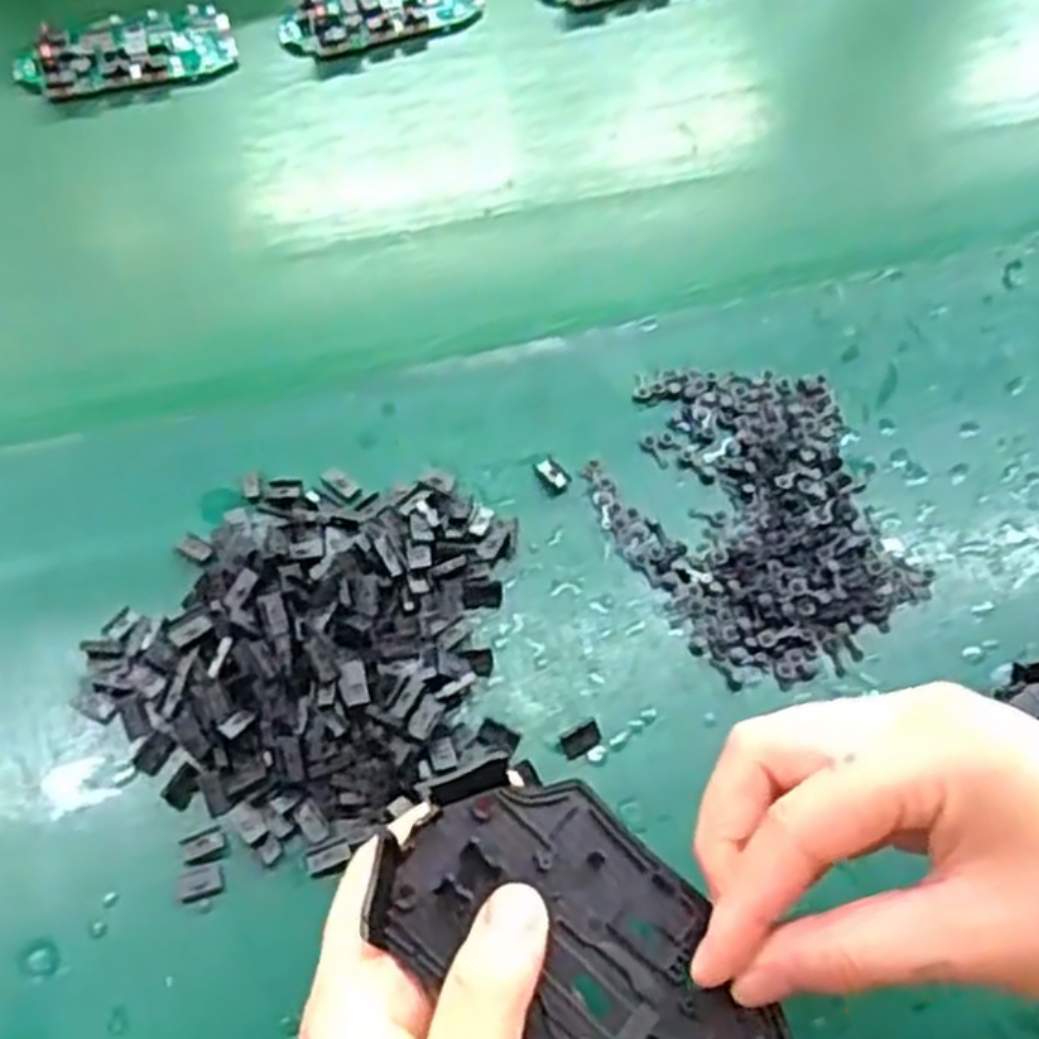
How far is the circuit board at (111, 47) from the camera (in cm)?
48.6
